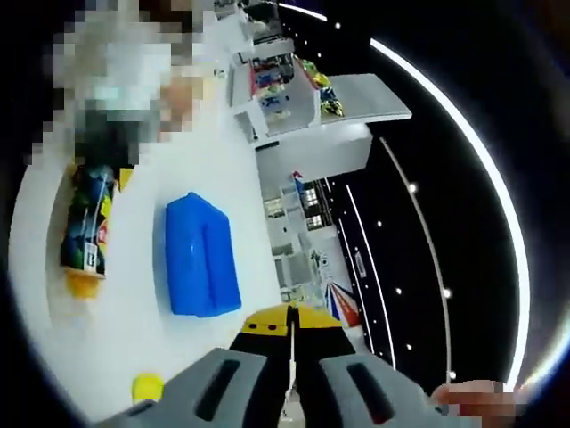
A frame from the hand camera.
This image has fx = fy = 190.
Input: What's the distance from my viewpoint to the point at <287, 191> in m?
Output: 2.92 meters.
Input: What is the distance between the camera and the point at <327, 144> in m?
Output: 2.93 meters.
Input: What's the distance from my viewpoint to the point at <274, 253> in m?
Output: 2.59 meters.
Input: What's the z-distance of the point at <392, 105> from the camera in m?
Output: 1.22 meters.
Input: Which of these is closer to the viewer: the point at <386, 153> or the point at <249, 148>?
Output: The point at <249, 148>.
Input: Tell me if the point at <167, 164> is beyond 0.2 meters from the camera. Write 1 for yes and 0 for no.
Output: 1
